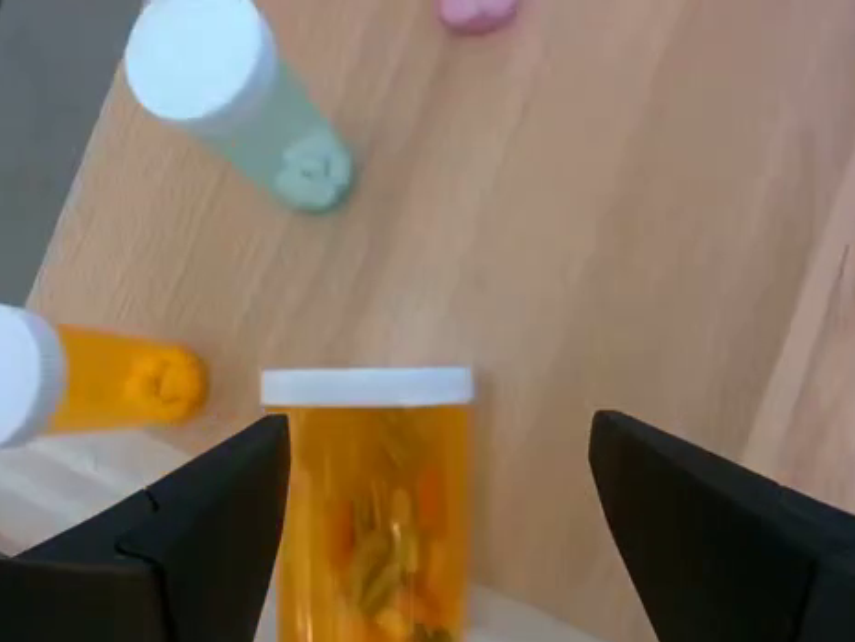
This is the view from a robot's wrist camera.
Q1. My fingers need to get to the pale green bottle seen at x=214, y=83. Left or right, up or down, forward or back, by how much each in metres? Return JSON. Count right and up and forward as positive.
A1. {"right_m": -0.038, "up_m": 0.061, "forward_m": 0.009}

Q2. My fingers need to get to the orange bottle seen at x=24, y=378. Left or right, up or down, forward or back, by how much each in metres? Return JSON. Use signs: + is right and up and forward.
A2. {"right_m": -0.074, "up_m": 0.013, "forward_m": -0.001}

